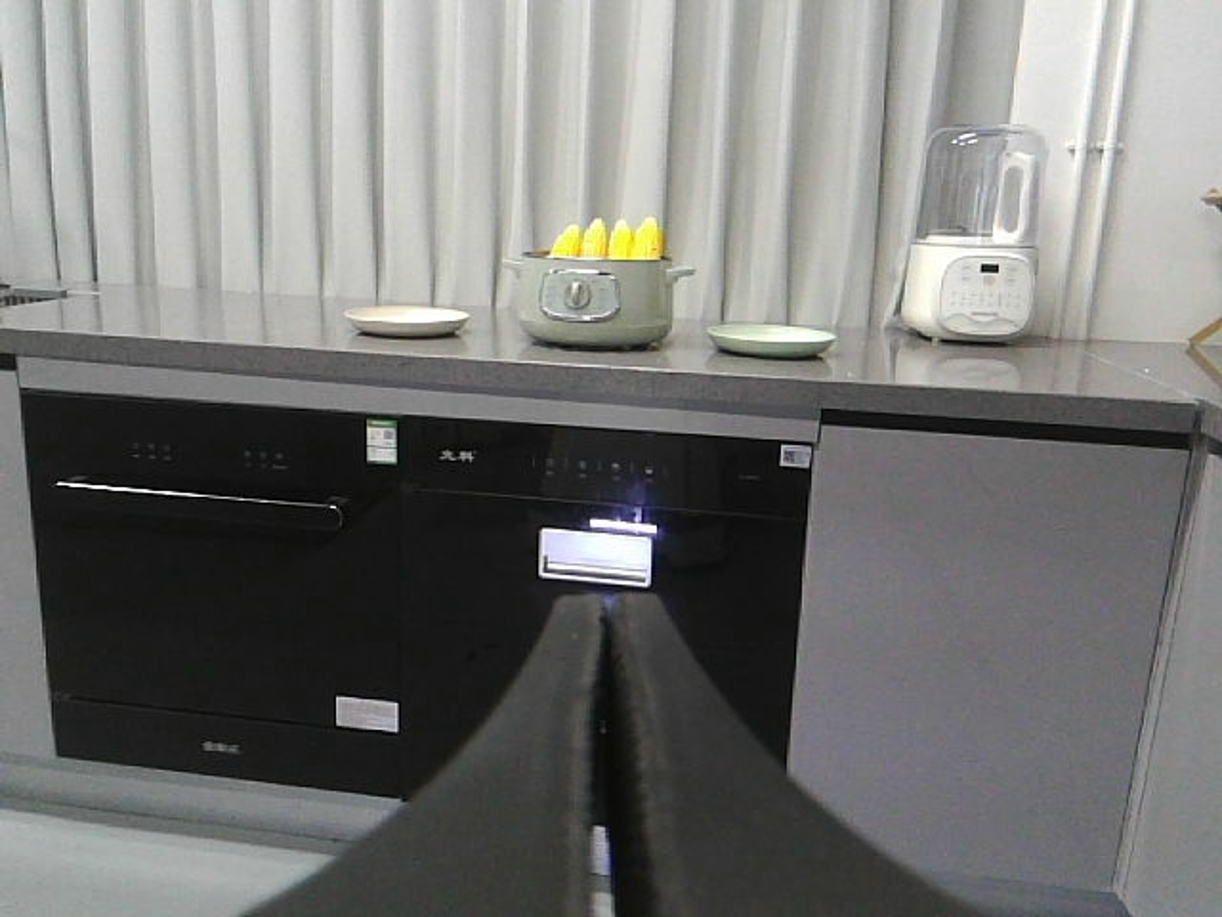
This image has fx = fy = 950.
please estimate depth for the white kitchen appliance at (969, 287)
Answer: 1.587 m.
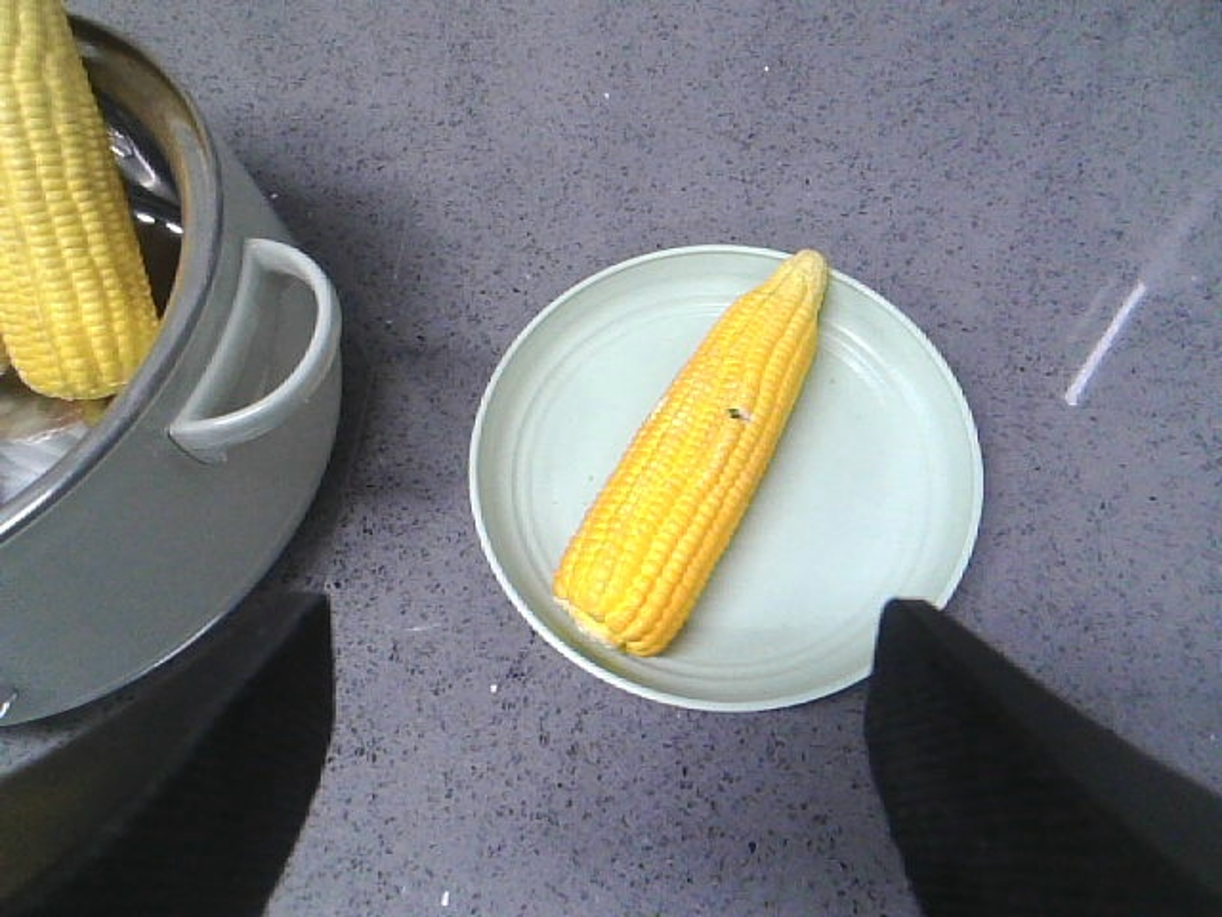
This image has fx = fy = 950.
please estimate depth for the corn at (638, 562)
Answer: 0.326 m.
